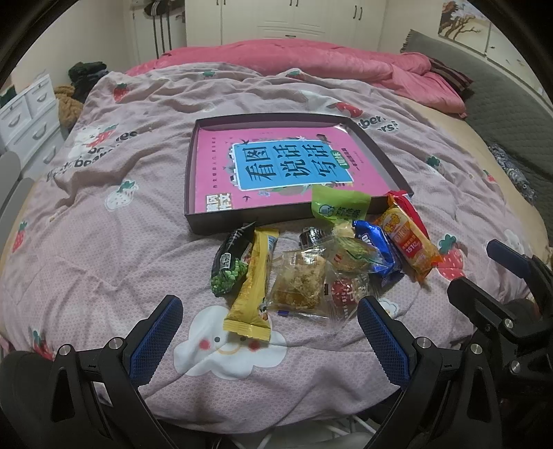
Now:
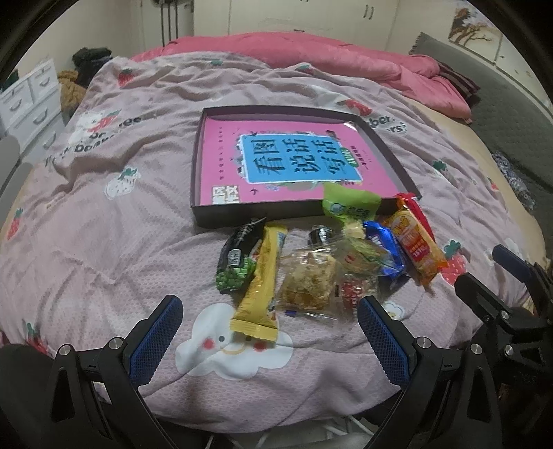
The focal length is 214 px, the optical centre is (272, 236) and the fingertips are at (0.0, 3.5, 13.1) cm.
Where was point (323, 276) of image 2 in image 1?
[312, 276]
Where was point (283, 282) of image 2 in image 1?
[275, 283]
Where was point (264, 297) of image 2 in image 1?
[255, 298]
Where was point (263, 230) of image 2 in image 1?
[254, 234]
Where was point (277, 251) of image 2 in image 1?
[267, 254]
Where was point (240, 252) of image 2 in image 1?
[231, 256]
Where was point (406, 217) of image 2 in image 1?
[397, 214]
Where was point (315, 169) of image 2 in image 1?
[306, 173]
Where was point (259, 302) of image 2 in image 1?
[251, 303]
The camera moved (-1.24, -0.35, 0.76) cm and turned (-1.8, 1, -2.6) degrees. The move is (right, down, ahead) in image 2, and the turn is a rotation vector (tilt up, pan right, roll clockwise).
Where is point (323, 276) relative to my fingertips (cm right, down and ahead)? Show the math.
Match in image 1: (312, 276)
Lens distortion: small
With the camera's turn undone = (312, 276) rotated by (1.8, -1, 2.6) degrees = (306, 271)
Disparity in x = 306 - 323 = -17 px
Pixels from centre = 306 - 272 = 34 px
Depth = (focal length · move right - pixels from centre · move ahead) / disparity = (214 · (-1.24) - 34 · 0.76) / (-17) = (-265.36 - 25.84) / (-17) = -291.2 / (-17) = 17.1 cm
Right of the camera ≈ 4.2 cm
Down from the camera ≈ 3.3 cm
From the fingertips = (right, down, depth) - fingertips = (4.2, 3.3, 17.1) - (0.0, 3.5, 13.1) = (4.2, -0.2, 4.0) cm
Is that point where the fingertips would close? no
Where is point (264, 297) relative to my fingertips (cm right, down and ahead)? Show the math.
Match in image 1: (255, 298)
Lens distortion: small
With the camera's turn undone = (255, 298) rotated by (1.8, -1, 2.6) degrees = (249, 290)
Disparity in x = 249 - 264 = -15 px
Pixels from centre = 249 - 272 = -23 px
Depth = (focal length · move right - pixels from centre · move ahead) / disparity = (214 · (-1.24) - (-23) · 0.76) / (-15) = (-265.36 - (-17.48)) / (-15) = -247.88 / (-15) = 16.5 cm
Right of the camera ≈ -0.6 cm
Down from the camera ≈ 4.9 cm
From the fingertips = (right, down, depth) - fingertips = (-0.6, 4.9, 16.5) - (0.0, 3.5, 13.1) = (-0.6, 1.4, 3.4) cm
Is that point where the fingertips would close? no
